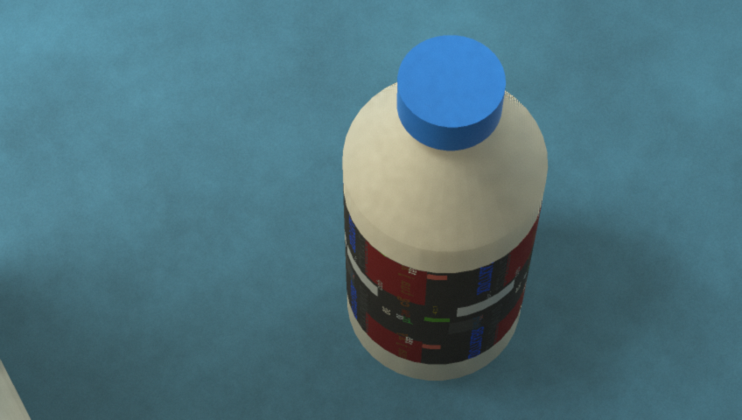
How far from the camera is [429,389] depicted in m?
0.567

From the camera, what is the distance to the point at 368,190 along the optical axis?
0.480m

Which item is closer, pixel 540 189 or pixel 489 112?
pixel 489 112

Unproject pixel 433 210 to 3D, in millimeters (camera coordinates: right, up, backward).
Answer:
(18, 0, -471)

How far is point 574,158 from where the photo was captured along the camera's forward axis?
609 millimetres

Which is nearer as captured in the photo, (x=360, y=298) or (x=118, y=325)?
(x=360, y=298)

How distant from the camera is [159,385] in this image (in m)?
0.568

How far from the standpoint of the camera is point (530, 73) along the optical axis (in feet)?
2.055

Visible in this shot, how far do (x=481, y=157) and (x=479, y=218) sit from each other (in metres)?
0.019

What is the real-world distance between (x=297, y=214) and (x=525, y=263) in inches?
4.31

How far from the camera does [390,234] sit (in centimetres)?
47.9

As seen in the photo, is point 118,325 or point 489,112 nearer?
point 489,112

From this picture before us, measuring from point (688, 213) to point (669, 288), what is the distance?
0.104ft

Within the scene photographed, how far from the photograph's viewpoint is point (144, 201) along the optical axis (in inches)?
23.65

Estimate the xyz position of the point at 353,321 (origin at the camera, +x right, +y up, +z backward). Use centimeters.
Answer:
(-0.6, -3.9, -56.9)

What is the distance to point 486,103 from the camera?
449 millimetres

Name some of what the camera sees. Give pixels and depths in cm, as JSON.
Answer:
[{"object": "bottle", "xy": [441, 212], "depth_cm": 47.1}]
